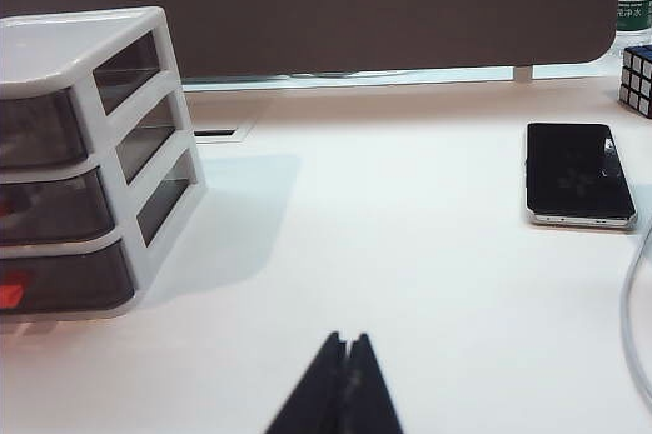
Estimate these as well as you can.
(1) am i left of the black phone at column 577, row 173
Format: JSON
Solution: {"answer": true}
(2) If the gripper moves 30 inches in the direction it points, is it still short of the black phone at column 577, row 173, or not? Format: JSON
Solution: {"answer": false}
